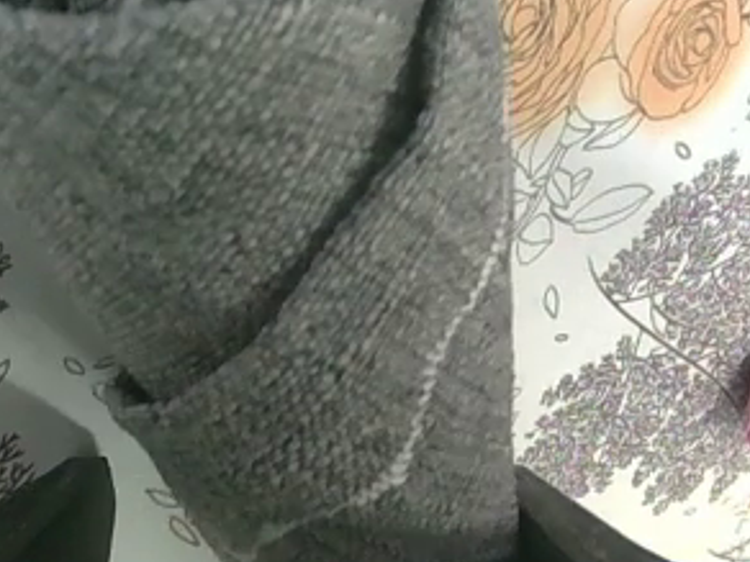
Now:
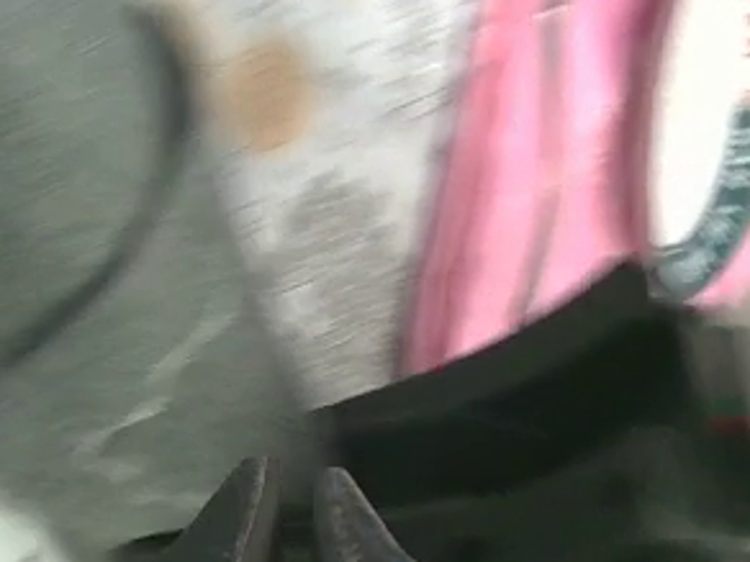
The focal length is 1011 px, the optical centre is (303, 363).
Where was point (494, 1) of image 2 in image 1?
out of view
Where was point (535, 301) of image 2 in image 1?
out of view
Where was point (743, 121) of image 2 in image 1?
out of view
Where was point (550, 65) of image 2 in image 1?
out of view
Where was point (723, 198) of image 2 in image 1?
out of view
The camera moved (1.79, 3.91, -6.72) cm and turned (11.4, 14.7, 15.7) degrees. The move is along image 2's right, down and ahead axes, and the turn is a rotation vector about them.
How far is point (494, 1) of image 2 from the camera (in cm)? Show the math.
Match in image 1: out of view, so can't triangulate
Estimated depth: about 32.8 cm
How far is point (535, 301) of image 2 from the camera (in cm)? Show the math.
Match in image 1: out of view, so can't triangulate
Estimated depth: about 41.3 cm
